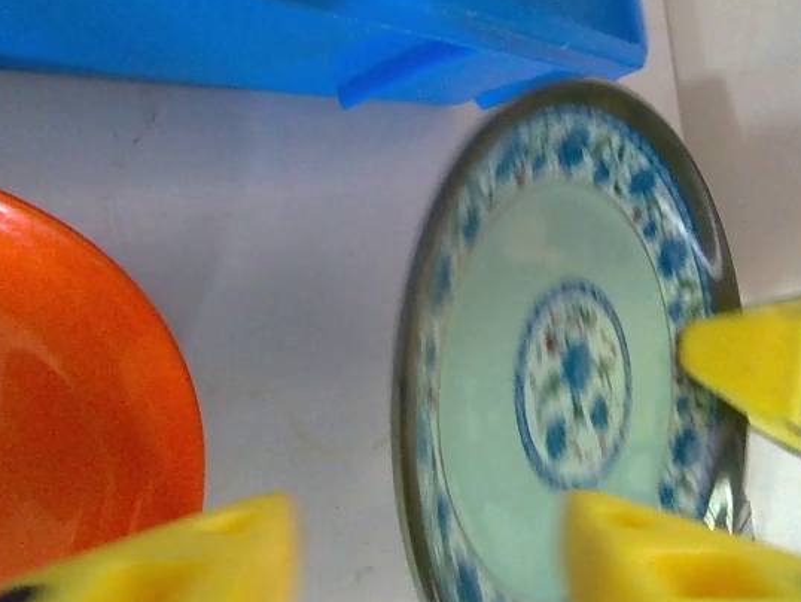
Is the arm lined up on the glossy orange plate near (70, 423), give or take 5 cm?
No.
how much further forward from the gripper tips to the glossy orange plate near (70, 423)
Close to 55 mm.
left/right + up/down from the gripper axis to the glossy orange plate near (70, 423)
Shift 94 mm left and 24 mm down.
